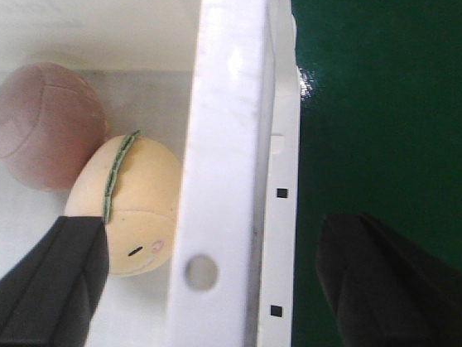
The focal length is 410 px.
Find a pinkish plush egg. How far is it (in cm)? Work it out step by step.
Position in the image: (48, 119)
Endpoints: (10, 171), (79, 77)
Size in the image = √((79 - 10)² + (171 - 77)²) = 117 px
Real size ≈ 7.9 cm
Distance from the camera = focal length · real size / size in the image = 410 · 7.9 / 117 = 27.7 cm
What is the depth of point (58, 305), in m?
0.076
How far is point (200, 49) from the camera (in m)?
0.091
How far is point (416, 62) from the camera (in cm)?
31.4
